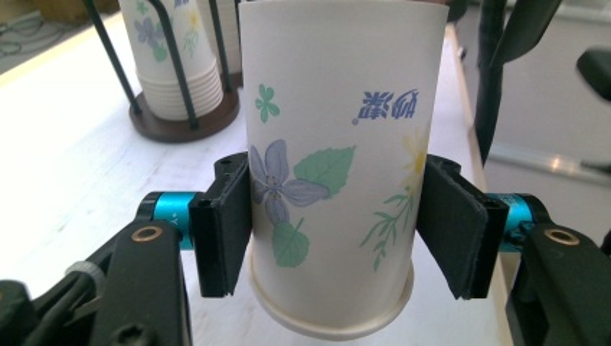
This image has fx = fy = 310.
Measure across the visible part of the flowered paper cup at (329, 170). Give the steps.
Actual size ≈ 4.6 cm
Opposite edges: (251, 170), (422, 170)
Apparent size = 422 − 251 = 171 px
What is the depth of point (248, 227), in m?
0.092
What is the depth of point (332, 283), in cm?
8.4
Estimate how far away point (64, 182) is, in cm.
25.6
